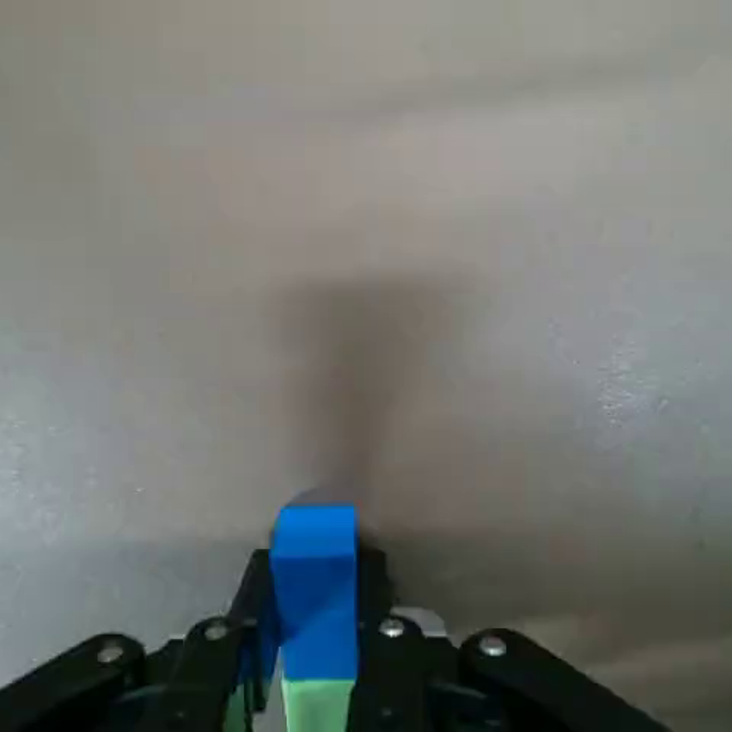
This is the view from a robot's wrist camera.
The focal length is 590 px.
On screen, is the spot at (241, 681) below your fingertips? yes
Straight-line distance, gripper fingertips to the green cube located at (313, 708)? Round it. 3 cm
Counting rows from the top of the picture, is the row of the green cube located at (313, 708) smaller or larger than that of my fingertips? larger
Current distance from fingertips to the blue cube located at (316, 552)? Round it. 3 cm
